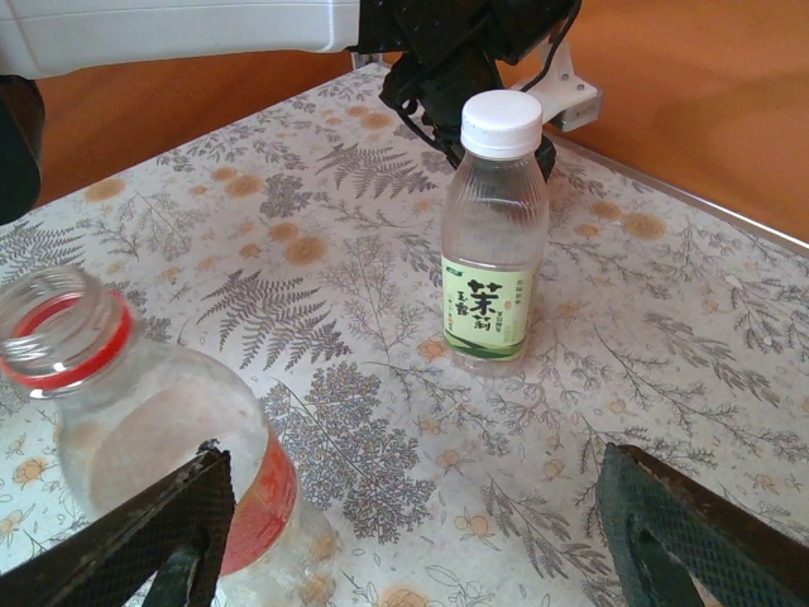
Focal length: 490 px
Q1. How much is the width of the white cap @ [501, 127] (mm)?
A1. 38

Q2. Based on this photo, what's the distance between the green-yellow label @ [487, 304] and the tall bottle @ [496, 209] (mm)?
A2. 67

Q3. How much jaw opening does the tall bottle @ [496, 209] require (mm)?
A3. 58

